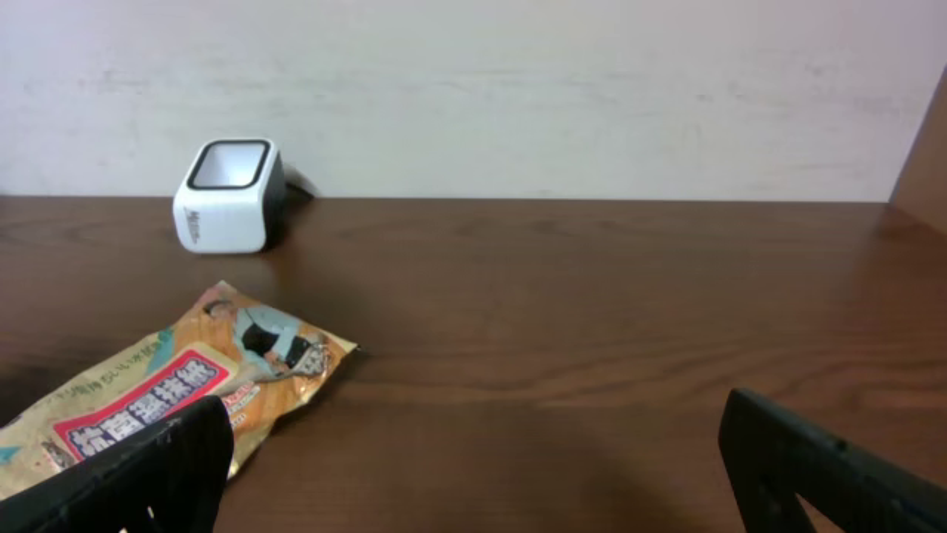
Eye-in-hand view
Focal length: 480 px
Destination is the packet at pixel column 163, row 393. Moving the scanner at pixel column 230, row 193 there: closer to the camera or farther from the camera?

closer

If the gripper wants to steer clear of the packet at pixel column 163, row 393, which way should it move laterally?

right

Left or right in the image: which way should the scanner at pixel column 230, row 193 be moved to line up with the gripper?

right

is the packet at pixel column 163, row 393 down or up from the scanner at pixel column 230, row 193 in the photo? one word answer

down

